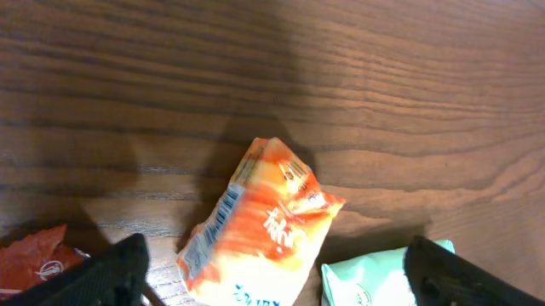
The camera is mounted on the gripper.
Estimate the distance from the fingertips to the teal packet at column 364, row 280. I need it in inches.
Approx. 3.5 inches.
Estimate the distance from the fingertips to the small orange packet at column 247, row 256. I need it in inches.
Approx. 0.8 inches.
